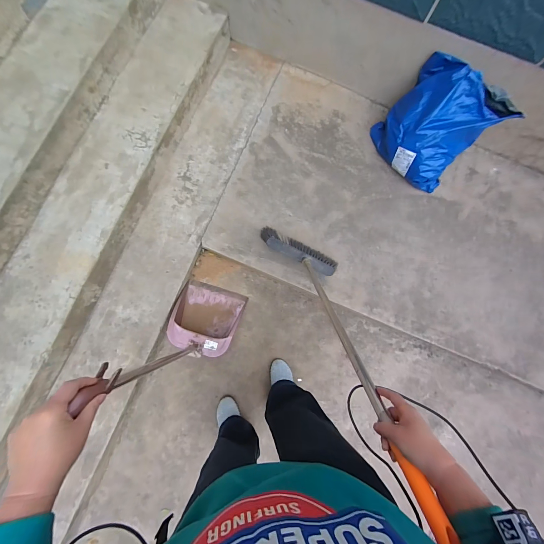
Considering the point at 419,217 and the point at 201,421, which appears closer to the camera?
the point at 201,421

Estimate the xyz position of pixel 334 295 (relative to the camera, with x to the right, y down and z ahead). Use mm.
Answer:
(261, 96, 1151)

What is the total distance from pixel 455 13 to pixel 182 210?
112.9cm

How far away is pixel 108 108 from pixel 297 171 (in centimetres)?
76.9

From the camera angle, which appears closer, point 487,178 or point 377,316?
point 377,316

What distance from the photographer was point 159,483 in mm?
1031

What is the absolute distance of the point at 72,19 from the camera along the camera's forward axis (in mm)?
970

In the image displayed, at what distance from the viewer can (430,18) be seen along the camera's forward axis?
35.39 inches

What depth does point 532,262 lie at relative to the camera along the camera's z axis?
47.48 inches

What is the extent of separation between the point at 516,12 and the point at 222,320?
138.0cm

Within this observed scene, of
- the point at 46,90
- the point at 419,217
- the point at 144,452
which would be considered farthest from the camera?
the point at 419,217

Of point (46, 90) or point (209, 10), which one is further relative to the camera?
point (209, 10)

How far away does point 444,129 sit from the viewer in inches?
40.41

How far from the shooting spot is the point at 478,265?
47.01 inches

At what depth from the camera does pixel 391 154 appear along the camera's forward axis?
3.781 ft

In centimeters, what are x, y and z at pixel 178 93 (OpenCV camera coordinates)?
(-36.5, -69.7, 107.6)

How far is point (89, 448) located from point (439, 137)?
1.710 m

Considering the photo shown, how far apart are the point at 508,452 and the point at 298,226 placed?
130.1cm

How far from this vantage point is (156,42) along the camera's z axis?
1.121m

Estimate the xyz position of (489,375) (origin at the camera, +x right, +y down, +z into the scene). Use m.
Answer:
(0.919, 0.437, 1.164)

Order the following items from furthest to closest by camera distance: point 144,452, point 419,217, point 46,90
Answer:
point 419,217 → point 144,452 → point 46,90

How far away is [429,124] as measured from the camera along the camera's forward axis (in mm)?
1029

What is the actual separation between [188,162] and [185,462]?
3.978 ft
